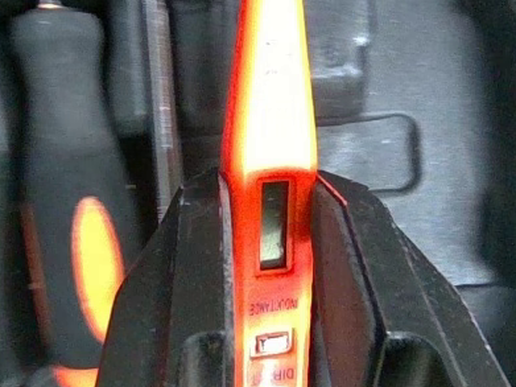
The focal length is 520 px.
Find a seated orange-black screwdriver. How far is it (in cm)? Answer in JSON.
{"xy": [74, 226], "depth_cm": 10.5}
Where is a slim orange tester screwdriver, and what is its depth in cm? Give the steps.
Location: (268, 185)
Edges: (223, 140), (316, 140)
Size in pixels = 316 - 223 = 93 px
Real size ~ 1.6 cm
Depth = focal length * real size / size in pixels = 520 * 1.6 / 93 = 8.9 cm
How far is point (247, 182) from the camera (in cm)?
8.9
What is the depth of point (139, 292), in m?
0.066
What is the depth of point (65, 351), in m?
0.106
